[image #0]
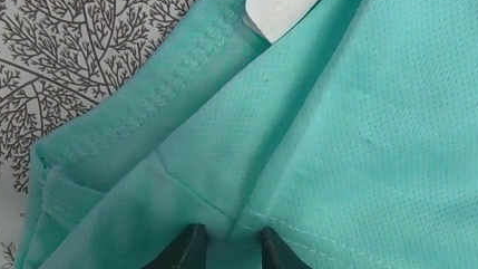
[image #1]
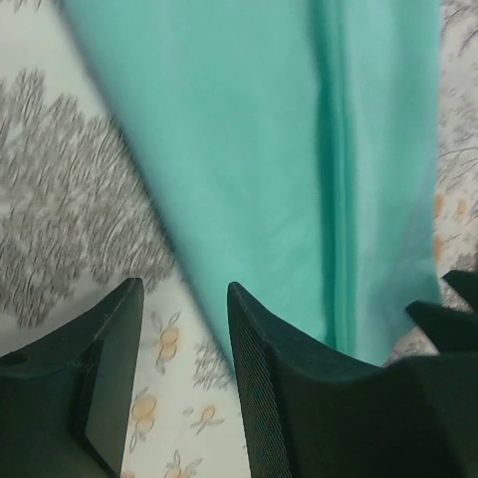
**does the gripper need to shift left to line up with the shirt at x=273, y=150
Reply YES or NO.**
NO

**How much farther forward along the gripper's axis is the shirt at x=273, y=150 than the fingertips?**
7.2 centimetres

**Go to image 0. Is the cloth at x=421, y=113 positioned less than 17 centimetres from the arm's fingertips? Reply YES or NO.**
YES

